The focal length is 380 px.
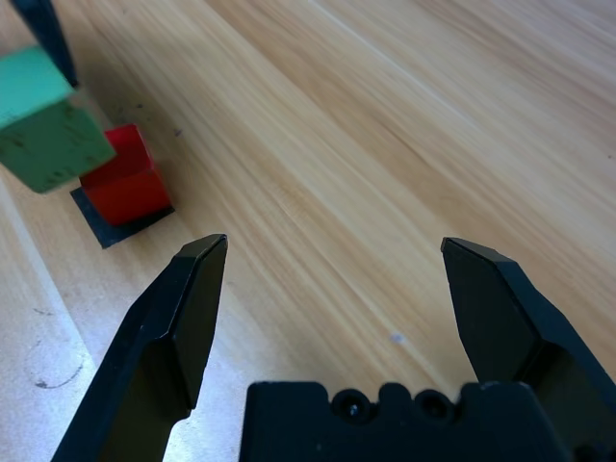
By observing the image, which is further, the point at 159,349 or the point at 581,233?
the point at 581,233

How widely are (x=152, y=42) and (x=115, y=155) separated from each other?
0.17 meters

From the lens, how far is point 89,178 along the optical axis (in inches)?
8.03

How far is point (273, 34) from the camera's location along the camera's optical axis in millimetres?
339

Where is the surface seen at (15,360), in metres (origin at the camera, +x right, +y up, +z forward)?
(-0.149, -0.068, 0.195)

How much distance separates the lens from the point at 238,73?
31.3cm

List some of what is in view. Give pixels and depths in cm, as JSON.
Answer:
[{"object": "red block", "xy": [122, 175], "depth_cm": 20.8}]

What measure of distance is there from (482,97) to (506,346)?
0.858ft

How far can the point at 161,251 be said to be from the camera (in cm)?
23.0

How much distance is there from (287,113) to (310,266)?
12.9 centimetres

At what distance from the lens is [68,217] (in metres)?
0.24

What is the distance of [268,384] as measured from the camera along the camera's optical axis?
63 mm

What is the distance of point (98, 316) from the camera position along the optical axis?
20.8cm

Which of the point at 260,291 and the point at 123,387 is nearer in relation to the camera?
the point at 123,387

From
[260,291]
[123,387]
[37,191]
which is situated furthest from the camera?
[260,291]

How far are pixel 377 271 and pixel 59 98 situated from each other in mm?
180

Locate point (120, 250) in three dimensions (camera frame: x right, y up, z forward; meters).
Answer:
(-0.110, -0.012, 0.229)

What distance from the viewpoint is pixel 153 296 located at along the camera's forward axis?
8.8 centimetres
